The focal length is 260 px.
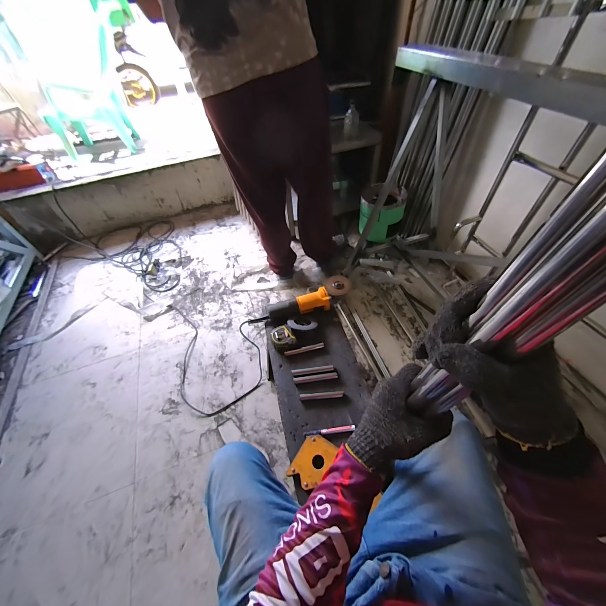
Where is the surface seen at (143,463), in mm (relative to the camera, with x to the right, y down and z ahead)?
(-606, 609, 972)

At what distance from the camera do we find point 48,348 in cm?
131.8

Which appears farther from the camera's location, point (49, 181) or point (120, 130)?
point (120, 130)

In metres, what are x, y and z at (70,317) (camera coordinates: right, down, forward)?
(-1.305, 0.079, 1.438)

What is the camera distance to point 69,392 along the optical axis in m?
1.15

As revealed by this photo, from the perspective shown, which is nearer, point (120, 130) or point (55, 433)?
point (55, 433)

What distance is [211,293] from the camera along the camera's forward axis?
58.73 inches

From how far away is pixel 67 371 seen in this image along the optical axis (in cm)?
121.8

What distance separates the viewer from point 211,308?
142.5cm

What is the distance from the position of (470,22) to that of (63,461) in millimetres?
2268

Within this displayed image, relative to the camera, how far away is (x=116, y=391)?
1.15 m

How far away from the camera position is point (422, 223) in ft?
4.92

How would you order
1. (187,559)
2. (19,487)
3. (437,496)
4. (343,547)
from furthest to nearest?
(19,487) > (187,559) > (437,496) > (343,547)

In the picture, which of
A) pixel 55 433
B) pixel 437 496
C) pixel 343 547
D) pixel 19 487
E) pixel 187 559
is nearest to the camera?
pixel 343 547

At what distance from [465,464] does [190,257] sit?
5.644 feet

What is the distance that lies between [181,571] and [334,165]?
197.1 cm

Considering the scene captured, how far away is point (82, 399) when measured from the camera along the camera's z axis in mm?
1126

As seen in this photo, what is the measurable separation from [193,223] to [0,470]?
1590mm

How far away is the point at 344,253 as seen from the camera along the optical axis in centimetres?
158.2

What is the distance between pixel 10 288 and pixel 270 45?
168.8 centimetres

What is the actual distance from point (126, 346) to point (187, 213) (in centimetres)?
115.8

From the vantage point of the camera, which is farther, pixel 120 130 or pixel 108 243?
pixel 120 130

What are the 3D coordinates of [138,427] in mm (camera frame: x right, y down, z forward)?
(-677, 510, 1055)
